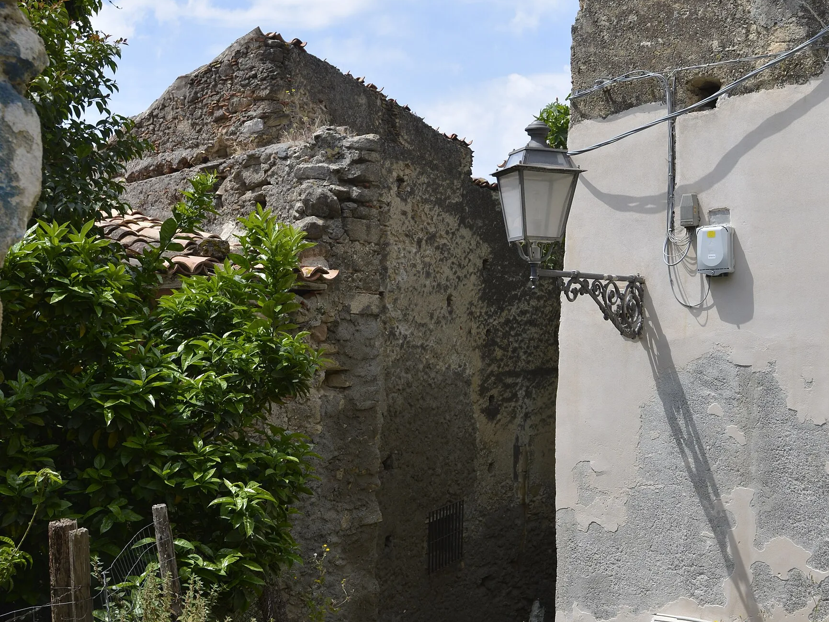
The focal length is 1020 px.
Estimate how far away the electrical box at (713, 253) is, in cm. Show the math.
Opposite edges: (715, 224), (715, 275)
Real size ≈ 26.9 cm
Size in the image = 275 - 224 = 51 px
Depth = focal length · real size / size in the image = 1020 · 26.9 / 51 = 538.0 cm
